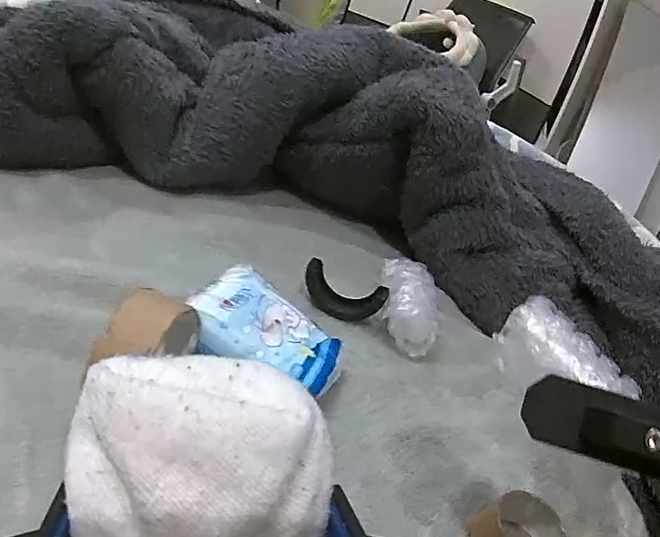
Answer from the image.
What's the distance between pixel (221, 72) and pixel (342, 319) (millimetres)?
224mm
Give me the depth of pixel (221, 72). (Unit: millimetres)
379mm
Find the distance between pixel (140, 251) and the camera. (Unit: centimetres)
27.6cm
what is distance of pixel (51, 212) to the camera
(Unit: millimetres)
277mm
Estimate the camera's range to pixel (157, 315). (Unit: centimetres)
17.1cm
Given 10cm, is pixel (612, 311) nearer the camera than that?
no
